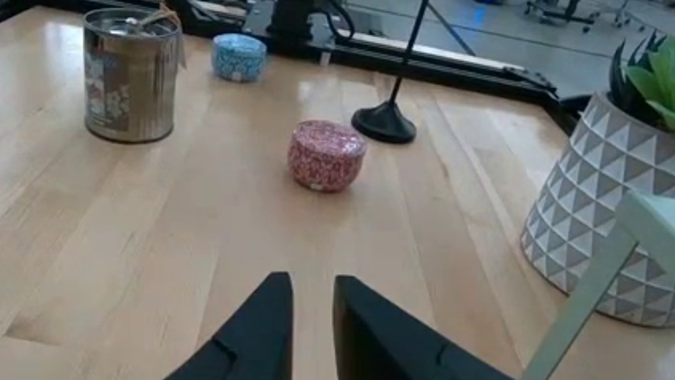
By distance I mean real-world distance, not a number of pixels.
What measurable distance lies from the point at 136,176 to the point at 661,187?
34.8cm

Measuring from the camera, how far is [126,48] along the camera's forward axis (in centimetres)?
37.8

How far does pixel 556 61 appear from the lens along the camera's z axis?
4.127 m

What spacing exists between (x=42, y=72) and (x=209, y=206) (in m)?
0.274

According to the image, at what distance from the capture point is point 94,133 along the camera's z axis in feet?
1.372

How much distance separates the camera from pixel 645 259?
1.155ft

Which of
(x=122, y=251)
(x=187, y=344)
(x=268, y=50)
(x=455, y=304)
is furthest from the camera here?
(x=268, y=50)

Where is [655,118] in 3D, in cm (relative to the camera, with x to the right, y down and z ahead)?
(18.9, -4.2, 34.1)

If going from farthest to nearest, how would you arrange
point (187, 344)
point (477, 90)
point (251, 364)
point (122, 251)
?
1. point (477, 90)
2. point (122, 251)
3. point (187, 344)
4. point (251, 364)

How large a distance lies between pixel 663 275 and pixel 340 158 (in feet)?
0.735

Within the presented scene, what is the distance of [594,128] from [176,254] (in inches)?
11.32

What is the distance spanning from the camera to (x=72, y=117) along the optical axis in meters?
0.435

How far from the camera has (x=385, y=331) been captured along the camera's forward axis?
0.079 m

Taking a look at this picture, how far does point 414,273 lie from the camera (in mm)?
368

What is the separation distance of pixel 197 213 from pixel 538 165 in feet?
1.264

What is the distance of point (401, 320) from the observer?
0.084 metres

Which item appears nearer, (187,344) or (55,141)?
(187,344)

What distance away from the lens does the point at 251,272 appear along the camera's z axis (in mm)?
325

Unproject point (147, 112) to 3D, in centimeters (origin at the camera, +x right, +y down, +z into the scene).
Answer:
(-15.7, -6.4, 41.4)

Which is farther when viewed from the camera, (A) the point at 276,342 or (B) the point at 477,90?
(B) the point at 477,90

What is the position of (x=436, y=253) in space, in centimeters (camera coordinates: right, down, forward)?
(7.1, 4.7, 39.6)

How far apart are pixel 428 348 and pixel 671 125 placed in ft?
1.003

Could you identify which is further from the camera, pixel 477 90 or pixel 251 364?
pixel 477 90
